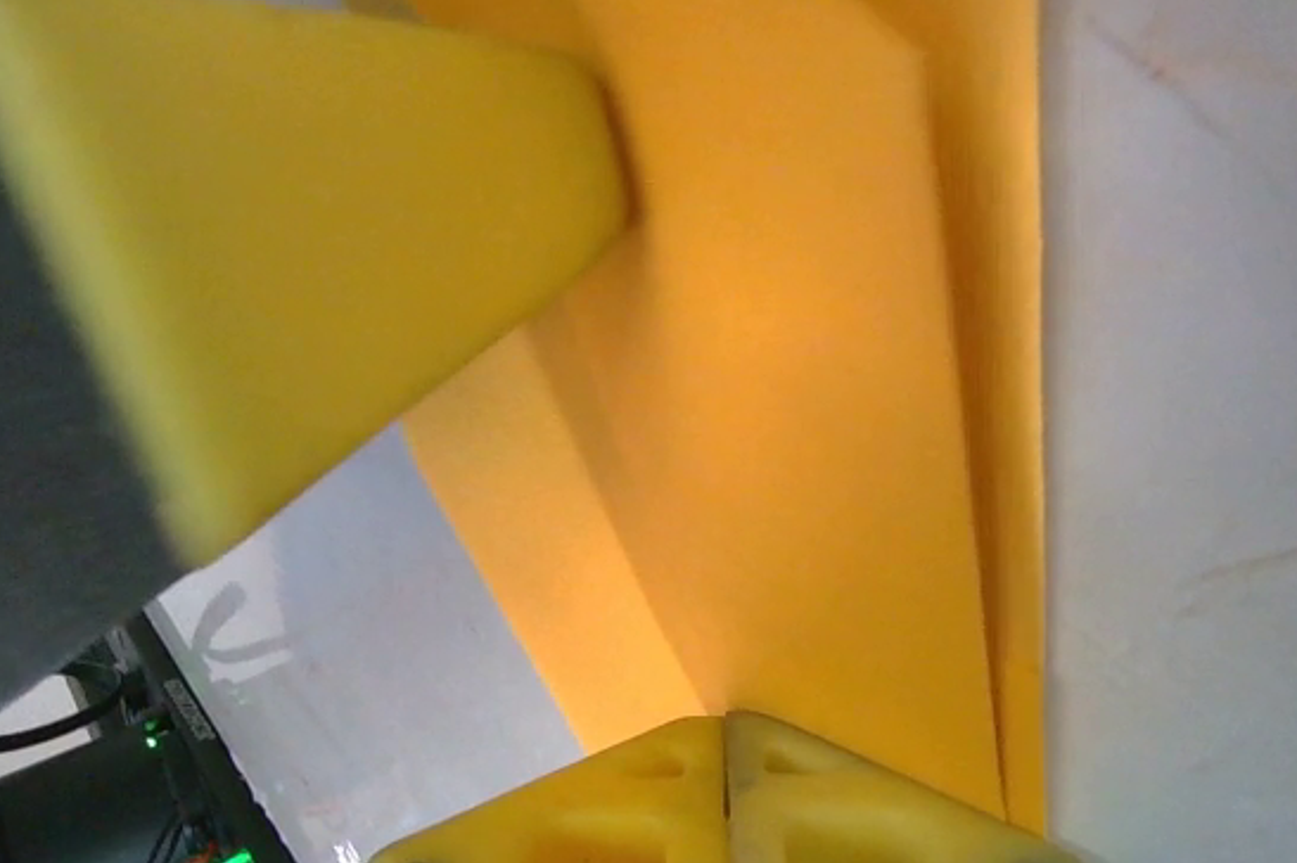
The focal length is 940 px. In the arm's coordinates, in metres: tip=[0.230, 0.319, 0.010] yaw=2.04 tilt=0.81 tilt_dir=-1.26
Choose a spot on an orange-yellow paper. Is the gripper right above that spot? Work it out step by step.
Orange-yellow paper: at (738, 397)
Spot straight below the gripper: (746, 753)
Error right in the picture: about 0.001 m
Error up in the picture: about 0.040 m
Picture right, in the arm's axes = (cos(yaw), sin(yaw)) = (cos(2.04), sin(2.04)) = (-0.452, 0.892)
Picture up, in the arm's axes = (-sin(yaw), cos(yaw)) = (-0.892, -0.452)
Move = error right * picture right + error up * picture up = 0.001 * (-0.452, 0.892) + 0.040 * (-0.892, -0.452) = (-0.036, -0.017) m
New position = tip + move = (0.230, 0.319) + (-0.036, -0.017) = (0.194, 0.302) m
Length of the move = sqrt((-0.036)^2 + (-0.017)^2) = 0.040 m
Lined up (within 0.02 m)? 0.040 >= 0.02, so no
